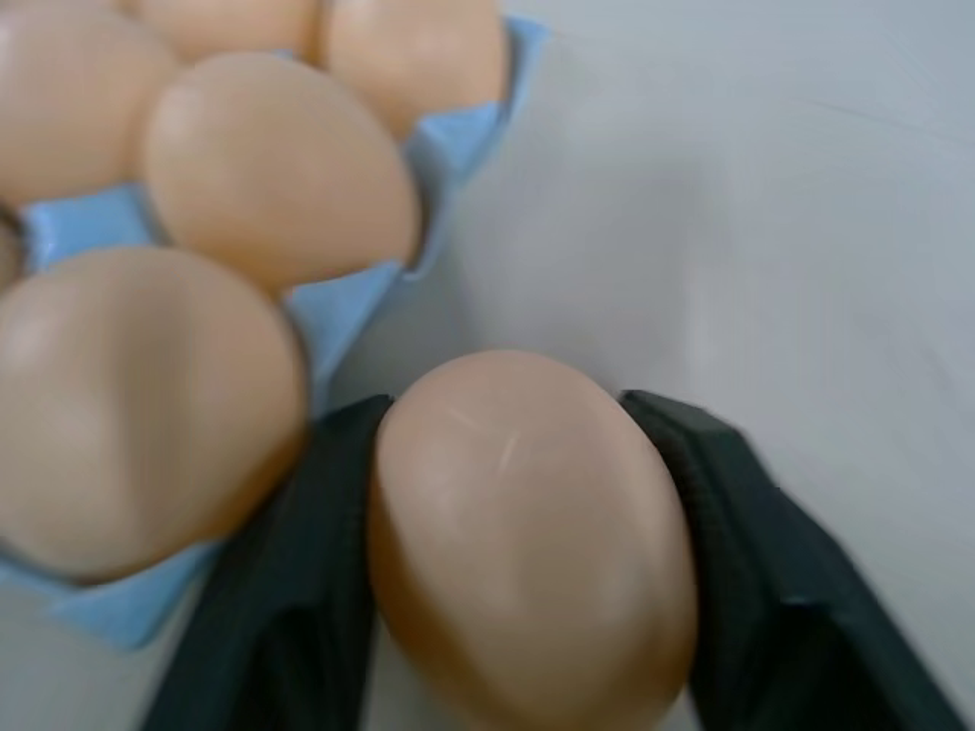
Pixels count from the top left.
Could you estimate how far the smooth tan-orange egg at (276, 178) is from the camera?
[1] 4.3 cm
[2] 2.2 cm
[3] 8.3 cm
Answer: 3
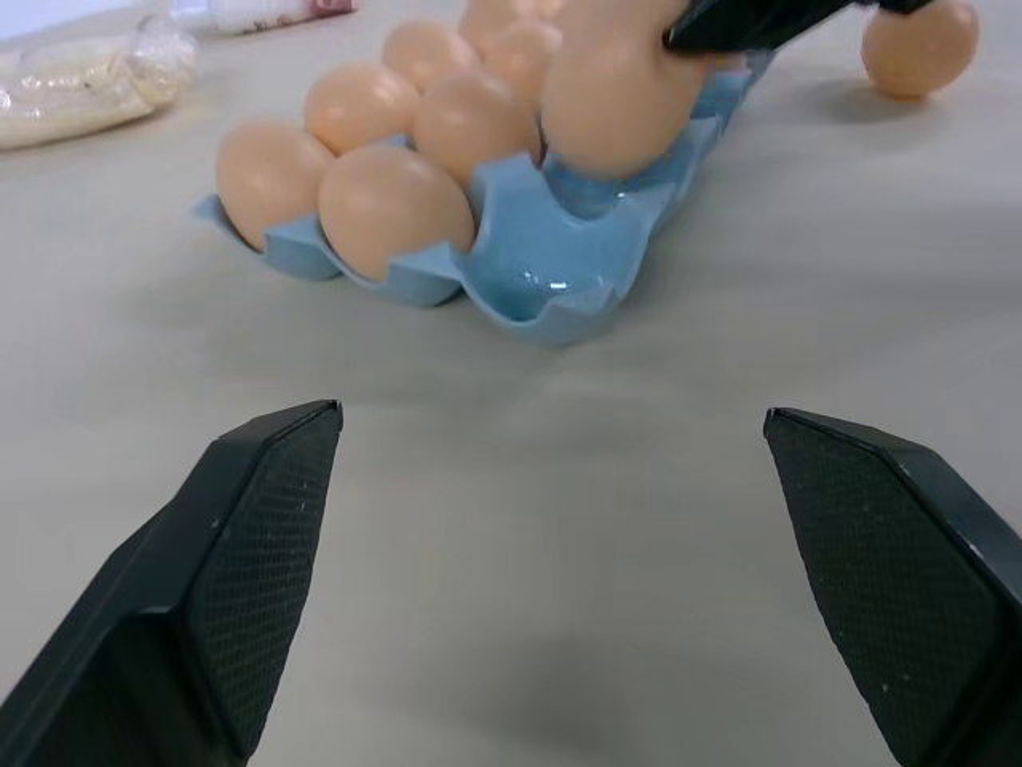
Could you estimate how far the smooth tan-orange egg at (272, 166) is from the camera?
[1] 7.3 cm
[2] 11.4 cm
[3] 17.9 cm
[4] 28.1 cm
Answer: 3
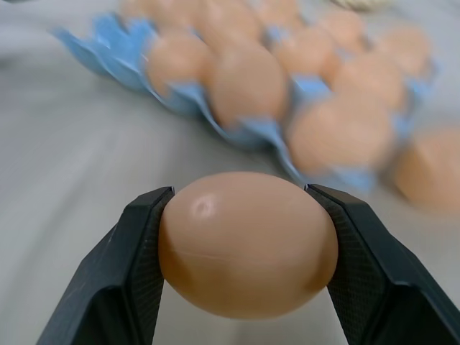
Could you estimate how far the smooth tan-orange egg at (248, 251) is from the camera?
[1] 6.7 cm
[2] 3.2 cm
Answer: 1
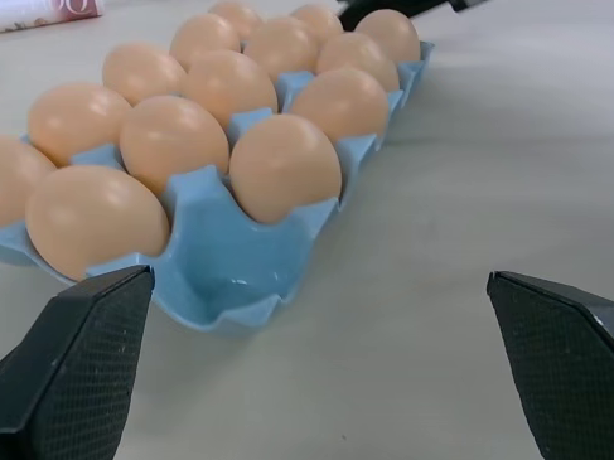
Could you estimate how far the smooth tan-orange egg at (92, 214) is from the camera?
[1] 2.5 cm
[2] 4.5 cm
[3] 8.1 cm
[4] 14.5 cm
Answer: 4
